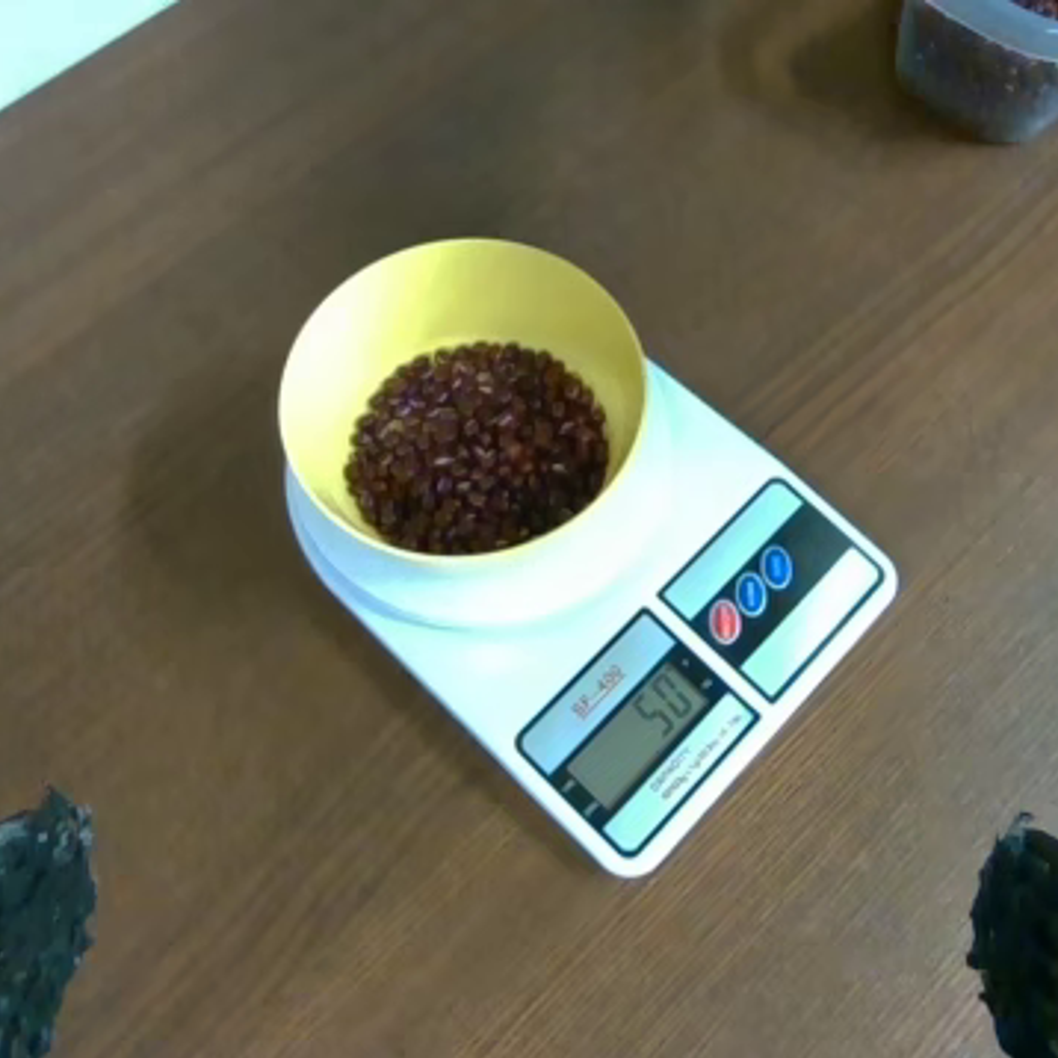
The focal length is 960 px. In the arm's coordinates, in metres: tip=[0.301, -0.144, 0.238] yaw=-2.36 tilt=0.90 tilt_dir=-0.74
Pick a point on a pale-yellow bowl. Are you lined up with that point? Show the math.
Pale-yellow bowl: pixel (450, 294)
Going straight down, the gripper lands at: (586, 952)
Gap right in the picture: about -0.046 m
Gap up in the picture: about 0.216 m
Picture right, in the arm's axes = (cos(yaw), sin(yaw)) = (cos(-2.36), sin(-2.36)) = (-0.710, -0.704)
Picture up, in the arm's axes = (-sin(yaw), cos(yaw)) = (0.704, -0.710)
Move = gap right * picture right + gap up * picture up = -0.046 * (-0.710, -0.704) + 0.216 * (0.704, -0.710) = (0.185, -0.121) m
Goal = tip + move = (0.301, -0.144) + (0.185, -0.121) = (0.486, -0.265) m
Distance to move = sqrt(0.185^2 + (-0.121)^2) = 0.221 m
Lined up (within 0.02 m)? 0.221 >= 0.02, so no
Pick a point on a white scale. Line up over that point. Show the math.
White scale: pixel (622, 695)
Going straight down, the gripper lands at: (586, 952)
Gap right in the picture: about 0.013 m
Gap up in the picture: about 0.081 m
Picture right, in the arm's axes = (cos(yaw), sin(yaw)) = (cos(-2.36), sin(-2.36)) = (-0.710, -0.704)
Picture up, in the arm's axes = (-sin(yaw), cos(yaw)) = (0.704, -0.710)
Move = gap right * picture right + gap up * picture up = 0.013 * (-0.710, -0.704) + 0.081 * (0.704, -0.710) = (0.048, -0.067) m
Goal = tip + move = (0.301, -0.144) + (0.048, -0.067) = (0.349, -0.211) m
Distance to move = sqrt(0.048^2 + (-0.067)^2) = 0.082 m
Lined up before moving (within 0.02 m)? 0.082 >= 0.02, so no
